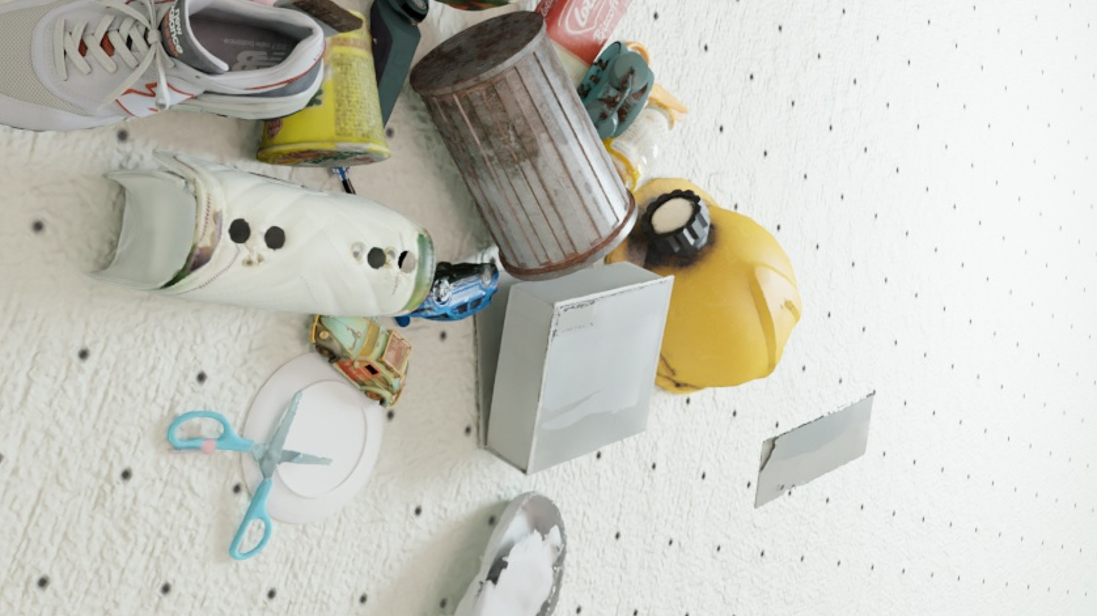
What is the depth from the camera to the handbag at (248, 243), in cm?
83.0
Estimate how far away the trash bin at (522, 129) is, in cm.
102.2
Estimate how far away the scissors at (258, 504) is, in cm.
88.8
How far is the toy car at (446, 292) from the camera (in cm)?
99.6
